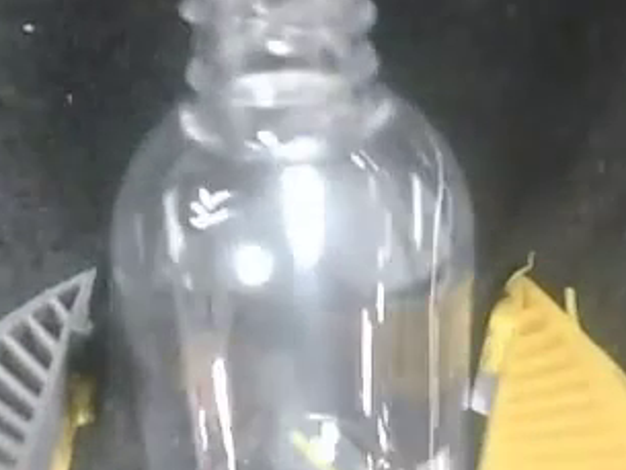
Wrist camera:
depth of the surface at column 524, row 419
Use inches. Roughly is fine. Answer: Depth: 4 inches.
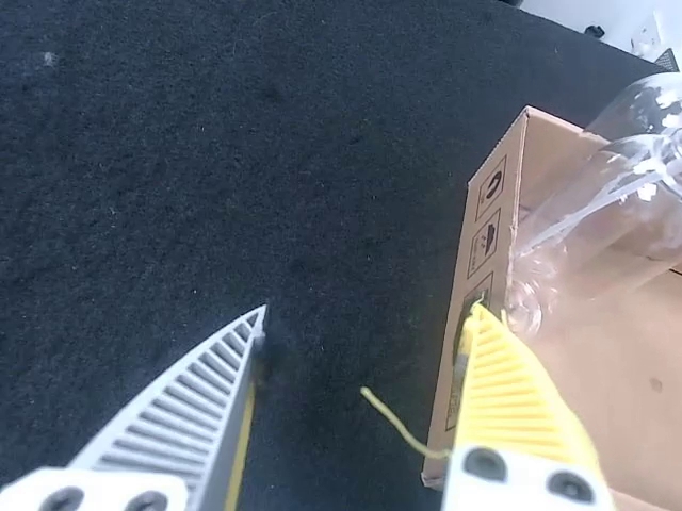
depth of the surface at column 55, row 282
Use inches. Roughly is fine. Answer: Depth: 7 inches.
